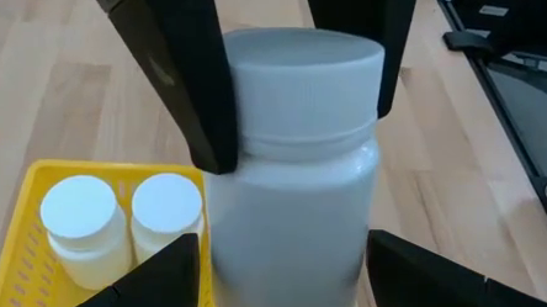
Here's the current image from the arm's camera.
The sideways correction needed to align the end effector with the basket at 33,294 is 12.4 centimeters to the left.
The gap between the jaw tips and the white bottle at 287,206 is about 3.5 centimeters.
In the gripper's forward direction, the gap from the tips to the basket measures 8.2 centimeters.
